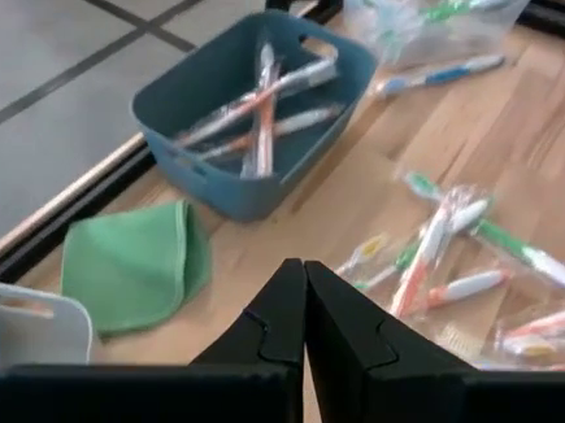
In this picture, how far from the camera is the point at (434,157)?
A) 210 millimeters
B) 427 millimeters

B)

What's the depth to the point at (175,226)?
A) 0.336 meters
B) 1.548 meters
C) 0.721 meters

A)

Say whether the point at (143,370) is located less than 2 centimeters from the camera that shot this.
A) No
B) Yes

A)

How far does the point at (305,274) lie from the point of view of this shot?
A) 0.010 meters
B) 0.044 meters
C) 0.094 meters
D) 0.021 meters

C)

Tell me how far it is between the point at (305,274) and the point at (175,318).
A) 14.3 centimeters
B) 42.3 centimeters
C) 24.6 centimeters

C)

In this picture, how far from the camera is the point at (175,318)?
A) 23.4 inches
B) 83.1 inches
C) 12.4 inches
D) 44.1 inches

C)

